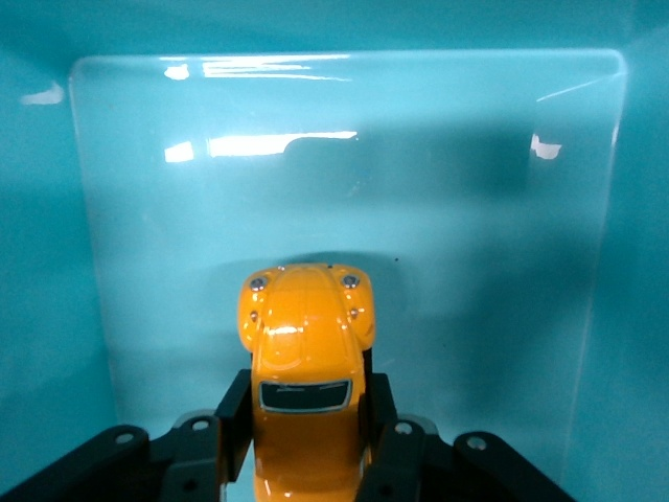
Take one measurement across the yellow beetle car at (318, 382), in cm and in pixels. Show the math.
Actual size ≈ 3.5 cm
Edge pixels: (252, 382), (364, 382)
Size in pixels = 364 - 252 = 112 px
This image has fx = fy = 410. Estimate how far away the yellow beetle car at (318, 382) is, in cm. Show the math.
Depth = focal length · actual size / size in pixels = 410 · 3.5 / 112 = 12.8 cm
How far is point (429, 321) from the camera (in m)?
0.183
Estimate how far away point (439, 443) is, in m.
0.117
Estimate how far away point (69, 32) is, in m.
0.135
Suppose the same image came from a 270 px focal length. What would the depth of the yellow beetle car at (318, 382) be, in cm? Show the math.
Depth = focal length · actual size / size in pixels = 270 · 3.5 / 112 = 8.4 cm
